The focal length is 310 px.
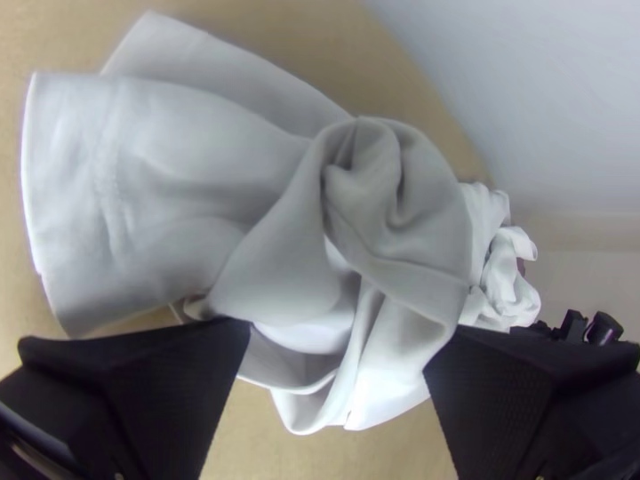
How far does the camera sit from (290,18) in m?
0.15

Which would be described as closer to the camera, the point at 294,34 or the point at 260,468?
the point at 260,468

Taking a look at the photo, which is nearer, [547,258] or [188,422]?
[188,422]

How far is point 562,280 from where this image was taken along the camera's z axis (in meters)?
1.57

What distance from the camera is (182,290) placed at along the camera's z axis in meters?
0.10

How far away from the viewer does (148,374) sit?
0.05 metres

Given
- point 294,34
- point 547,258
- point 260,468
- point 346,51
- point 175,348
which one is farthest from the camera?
point 547,258

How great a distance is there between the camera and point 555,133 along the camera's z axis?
47.9 centimetres

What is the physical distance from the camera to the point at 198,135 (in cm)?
9.5

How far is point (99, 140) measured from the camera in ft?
0.26

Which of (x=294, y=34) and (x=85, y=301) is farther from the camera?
(x=294, y=34)

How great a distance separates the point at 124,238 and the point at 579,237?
6.026 feet

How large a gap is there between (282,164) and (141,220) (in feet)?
0.18

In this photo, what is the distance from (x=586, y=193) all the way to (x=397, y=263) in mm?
1050

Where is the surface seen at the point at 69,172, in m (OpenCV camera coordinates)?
(-0.084, -0.023, 0.076)

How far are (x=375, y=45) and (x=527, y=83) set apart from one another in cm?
34.6

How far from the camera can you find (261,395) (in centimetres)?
13.2

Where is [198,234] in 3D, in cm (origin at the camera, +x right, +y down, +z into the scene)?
(-4.1, -0.2, 9.8)

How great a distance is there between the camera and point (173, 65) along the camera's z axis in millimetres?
102

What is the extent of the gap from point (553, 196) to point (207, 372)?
111.2cm

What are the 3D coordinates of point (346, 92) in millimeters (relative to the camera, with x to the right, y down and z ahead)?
(17, -97, 185)

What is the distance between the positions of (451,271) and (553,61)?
466 mm

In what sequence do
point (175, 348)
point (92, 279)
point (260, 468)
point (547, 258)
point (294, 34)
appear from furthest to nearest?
point (547, 258)
point (294, 34)
point (260, 468)
point (92, 279)
point (175, 348)
